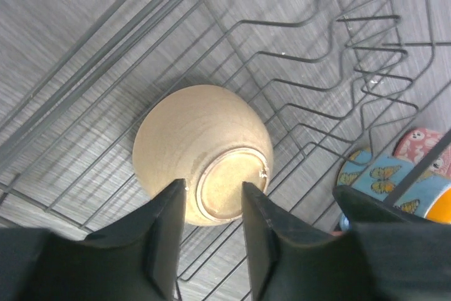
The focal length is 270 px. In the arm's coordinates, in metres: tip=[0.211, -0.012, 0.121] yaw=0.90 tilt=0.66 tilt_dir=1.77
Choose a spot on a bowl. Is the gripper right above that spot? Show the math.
Bowl: pixel (202, 143)
Going straight down, the gripper lands at: (193, 167)
Gap right in the image ~ 0.009 m
Gap up in the image ~ 0.013 m
Image right, in the arm's axes = (cos(yaw), sin(yaw)) = (cos(0.90), sin(0.90)) = (0.622, 0.783)
Image up, in the arm's axes = (-sin(yaw), cos(yaw)) = (-0.783, 0.622)
Move = gap right * image right + gap up * image up = 0.009 * (0.622, 0.783) + 0.013 * (-0.783, 0.622) = (-0.005, 0.015) m
Target = tip + move = (0.211, -0.012) + (-0.005, 0.015) = (0.206, 0.003) m
Distance to move = sqrt((-0.005)**2 + 0.015**2) = 0.016 m
Lined up (within 0.02 m)? 0.016 < 0.02, so yes
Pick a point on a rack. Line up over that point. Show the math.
Rack: pixel (313, 61)
Going straight down, the gripper lands at: (193, 167)
Gap right in the image ~ 0.166 m
Gap up in the image ~ 0.056 m
Image right, in the arm's axes = (cos(yaw), sin(yaw)) = (cos(0.90), sin(0.90)) = (0.622, 0.783)
Image up, in the arm's axes = (-sin(yaw), cos(yaw)) = (-0.783, 0.622)
Move = gap right * image right + gap up * image up = 0.166 * (0.622, 0.783) + 0.056 * (-0.783, 0.622) = (0.059, 0.165) m
Target = tip + move = (0.211, -0.012) + (0.059, 0.165) = (0.270, 0.153) m
Distance to move = sqrt(0.059**2 + 0.165**2) = 0.175 m
Lined up to begin with (within 0.02 m)? 0.175 >= 0.02, so no
